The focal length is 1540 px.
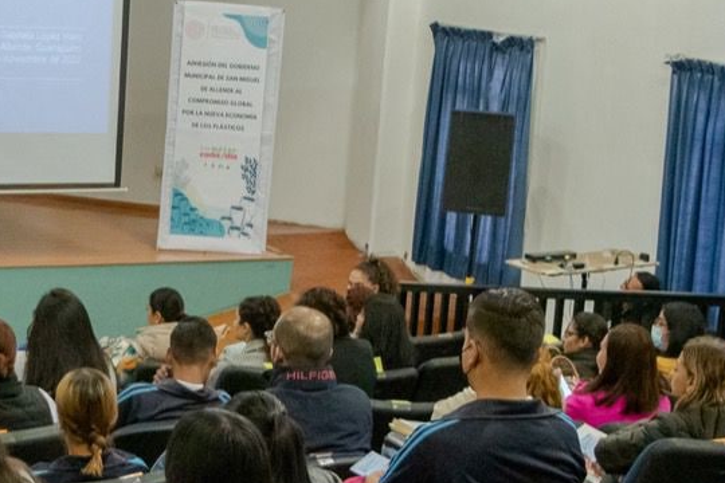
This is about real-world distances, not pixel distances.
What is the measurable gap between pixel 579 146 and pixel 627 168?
1.77ft

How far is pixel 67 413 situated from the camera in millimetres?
3588

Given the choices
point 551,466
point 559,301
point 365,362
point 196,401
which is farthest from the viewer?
point 559,301

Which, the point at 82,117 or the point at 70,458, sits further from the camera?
the point at 82,117

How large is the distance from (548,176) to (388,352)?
15.2ft

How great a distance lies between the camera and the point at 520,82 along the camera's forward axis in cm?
1050

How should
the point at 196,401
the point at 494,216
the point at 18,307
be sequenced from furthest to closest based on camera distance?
the point at 494,216 > the point at 18,307 > the point at 196,401

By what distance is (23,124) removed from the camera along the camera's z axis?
917cm

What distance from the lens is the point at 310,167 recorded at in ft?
40.3

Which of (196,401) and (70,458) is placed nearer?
(70,458)

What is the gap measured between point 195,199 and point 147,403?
5101 millimetres

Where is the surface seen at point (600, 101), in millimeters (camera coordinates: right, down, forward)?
(1498, -886, 10033)

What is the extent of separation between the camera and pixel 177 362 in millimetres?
4493

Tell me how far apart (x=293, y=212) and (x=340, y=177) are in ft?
1.53

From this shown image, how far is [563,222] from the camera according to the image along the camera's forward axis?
34.2ft

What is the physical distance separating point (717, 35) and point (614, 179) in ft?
4.14

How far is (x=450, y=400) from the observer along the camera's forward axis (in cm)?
439

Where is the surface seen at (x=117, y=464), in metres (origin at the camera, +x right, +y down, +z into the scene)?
(-0.59, 0.54, 3.68)

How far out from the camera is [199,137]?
9383mm

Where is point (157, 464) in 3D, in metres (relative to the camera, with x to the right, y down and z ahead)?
(-0.51, 0.55, 3.77)

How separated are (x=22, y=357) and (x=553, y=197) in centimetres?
548

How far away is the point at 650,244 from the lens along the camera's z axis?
31.4 ft

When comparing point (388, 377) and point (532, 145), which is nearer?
point (388, 377)
